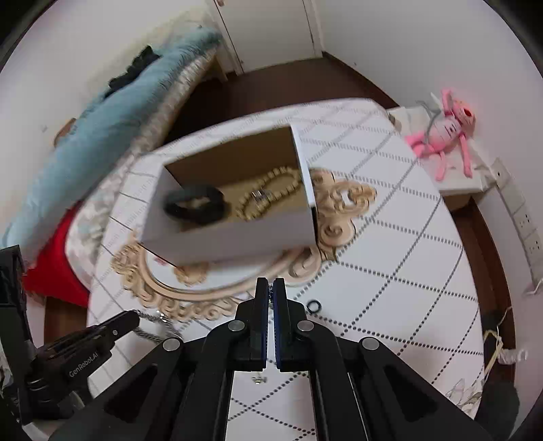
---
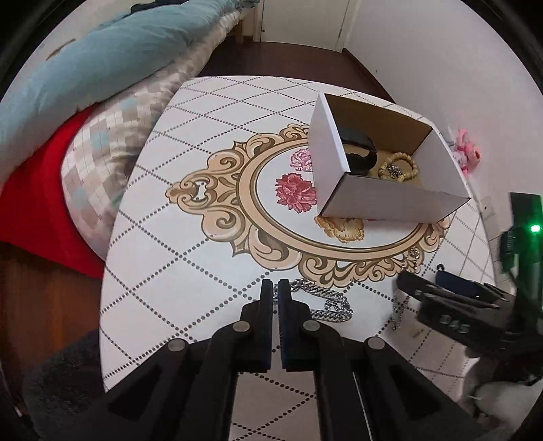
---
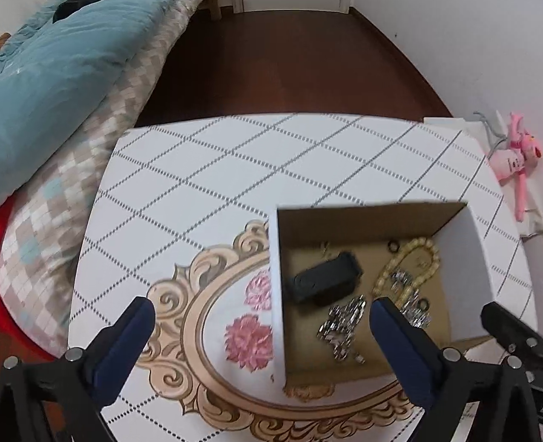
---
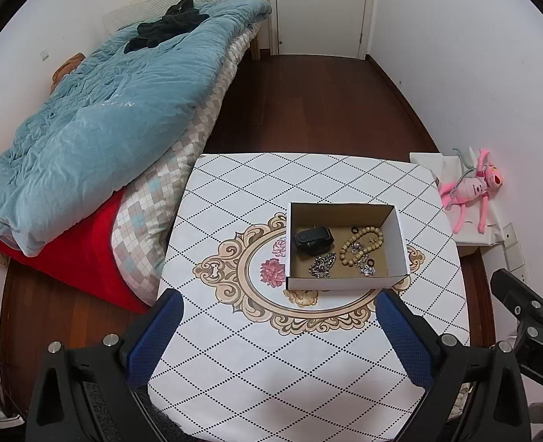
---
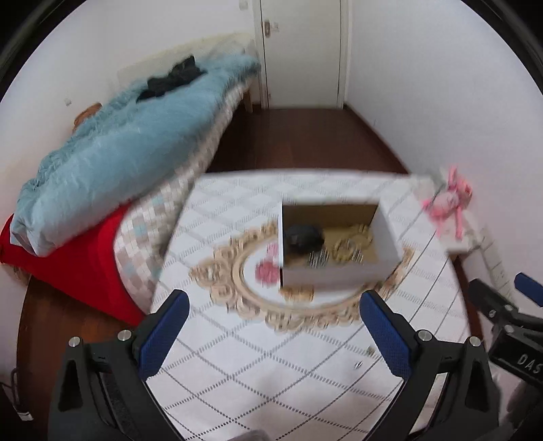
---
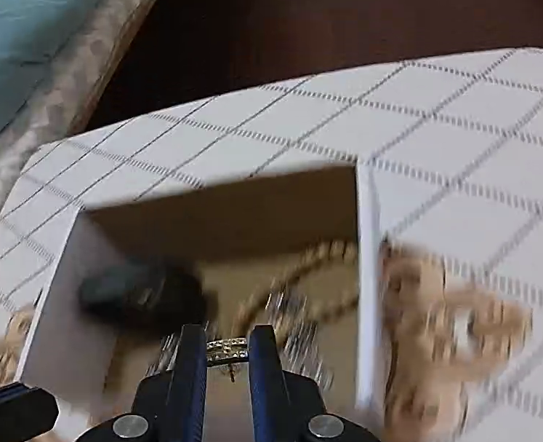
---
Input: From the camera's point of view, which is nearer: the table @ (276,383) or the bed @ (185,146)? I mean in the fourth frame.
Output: The table.
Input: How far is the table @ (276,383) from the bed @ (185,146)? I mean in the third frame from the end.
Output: 21 in.
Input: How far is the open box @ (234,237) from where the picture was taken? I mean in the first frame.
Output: 7 in.
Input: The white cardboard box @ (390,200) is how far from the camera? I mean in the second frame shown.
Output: 7 in.
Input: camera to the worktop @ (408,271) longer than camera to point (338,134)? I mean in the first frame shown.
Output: No.
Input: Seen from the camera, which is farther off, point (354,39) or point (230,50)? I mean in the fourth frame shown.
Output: Point (354,39).
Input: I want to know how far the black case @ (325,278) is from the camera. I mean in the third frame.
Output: 7 in.
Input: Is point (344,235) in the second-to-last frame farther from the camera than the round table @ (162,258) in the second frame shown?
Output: Yes.
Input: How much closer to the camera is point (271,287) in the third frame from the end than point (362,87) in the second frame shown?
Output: 33 in.
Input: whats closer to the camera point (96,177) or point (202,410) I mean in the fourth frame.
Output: Point (202,410).
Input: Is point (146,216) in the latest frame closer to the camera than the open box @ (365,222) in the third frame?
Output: No.
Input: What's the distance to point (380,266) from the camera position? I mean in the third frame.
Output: 9 in.
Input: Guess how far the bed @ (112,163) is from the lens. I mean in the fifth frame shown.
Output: 13 in.
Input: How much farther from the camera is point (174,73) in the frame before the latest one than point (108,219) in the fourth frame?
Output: 26 in.
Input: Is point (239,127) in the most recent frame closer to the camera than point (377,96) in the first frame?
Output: Yes.
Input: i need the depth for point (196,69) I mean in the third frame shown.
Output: 45 in.
